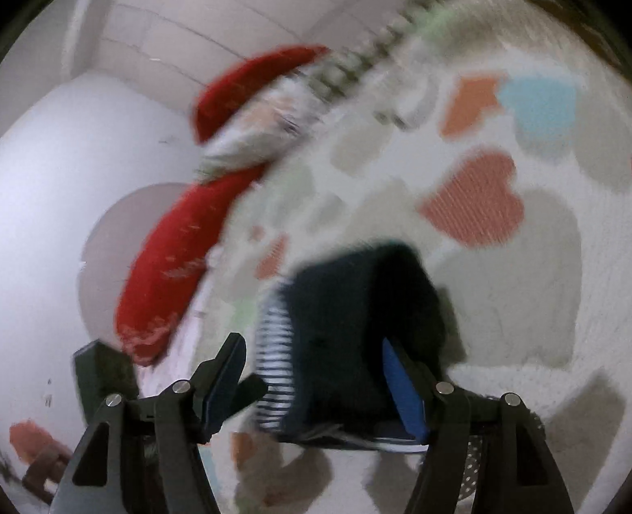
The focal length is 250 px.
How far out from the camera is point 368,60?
423 millimetres

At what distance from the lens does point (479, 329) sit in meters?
0.12

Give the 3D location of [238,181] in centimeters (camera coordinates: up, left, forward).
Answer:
(23.2, 23.5, 71.0)

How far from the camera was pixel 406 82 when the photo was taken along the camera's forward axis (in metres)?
0.31

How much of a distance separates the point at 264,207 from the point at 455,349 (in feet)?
1.59

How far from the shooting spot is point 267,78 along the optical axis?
2.181ft

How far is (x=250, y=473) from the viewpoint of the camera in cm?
18.9

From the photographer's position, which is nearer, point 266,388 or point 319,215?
point 266,388

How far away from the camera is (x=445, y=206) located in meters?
0.18

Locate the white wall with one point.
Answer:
[51,194]

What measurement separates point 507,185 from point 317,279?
15.3cm

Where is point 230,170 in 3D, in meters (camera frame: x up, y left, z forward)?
(0.265, 0.258, 0.699)

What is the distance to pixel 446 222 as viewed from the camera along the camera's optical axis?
17.0cm

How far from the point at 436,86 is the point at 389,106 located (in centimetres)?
8.6

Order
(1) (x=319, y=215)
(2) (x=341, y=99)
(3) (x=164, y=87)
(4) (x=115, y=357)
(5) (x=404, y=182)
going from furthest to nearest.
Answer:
(3) (x=164, y=87), (2) (x=341, y=99), (1) (x=319, y=215), (5) (x=404, y=182), (4) (x=115, y=357)

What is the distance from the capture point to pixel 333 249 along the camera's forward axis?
0.27 m

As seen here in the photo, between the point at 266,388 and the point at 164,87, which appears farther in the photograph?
the point at 164,87

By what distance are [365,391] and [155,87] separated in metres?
2.78
